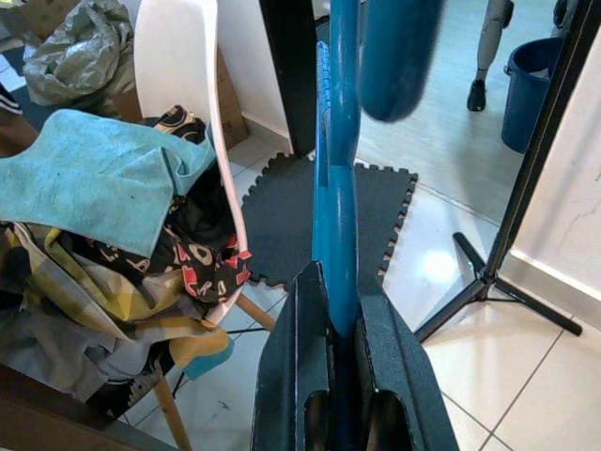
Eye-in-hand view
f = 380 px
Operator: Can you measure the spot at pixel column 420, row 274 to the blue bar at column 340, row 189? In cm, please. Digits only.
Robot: 99.6
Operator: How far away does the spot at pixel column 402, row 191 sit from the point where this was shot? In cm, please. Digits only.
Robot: 121.4
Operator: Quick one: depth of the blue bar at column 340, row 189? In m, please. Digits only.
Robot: 0.085
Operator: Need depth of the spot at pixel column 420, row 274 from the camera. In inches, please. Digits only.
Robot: 40.1
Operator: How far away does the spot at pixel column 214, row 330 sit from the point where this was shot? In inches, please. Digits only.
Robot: 21.5
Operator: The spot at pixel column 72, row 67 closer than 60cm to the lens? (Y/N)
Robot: N.
